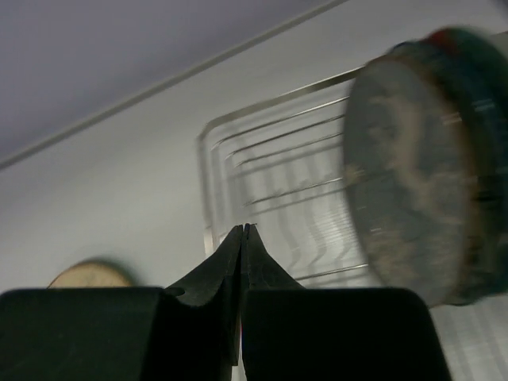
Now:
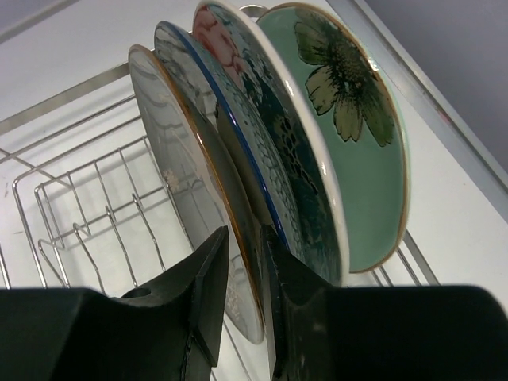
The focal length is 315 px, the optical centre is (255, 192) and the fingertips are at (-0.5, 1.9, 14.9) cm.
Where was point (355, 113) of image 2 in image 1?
out of view
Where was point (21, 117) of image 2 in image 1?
[253, 107]
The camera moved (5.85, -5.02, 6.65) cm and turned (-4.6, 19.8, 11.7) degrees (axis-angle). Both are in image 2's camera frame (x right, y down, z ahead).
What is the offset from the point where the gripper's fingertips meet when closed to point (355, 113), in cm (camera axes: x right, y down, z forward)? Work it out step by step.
In image 1: out of view, so can't triangulate
Estimated depth ≈ 18.7 cm
Right of the camera = (x − centre x) × depth / focal length = (355 − 255) × 18.7 / 315 = 5.9 cm
Down from the camera = (y − centre y) × depth / focal length = (113 − 192) × 18.7 / 315 = -4.7 cm
From the fingertips = (right, down, depth) − fingertips = (5.9, -4.7, 18.7) − (-0.5, 1.9, 14.9) = (6.4, -6.6, 3.8) cm
Between the fingers? no
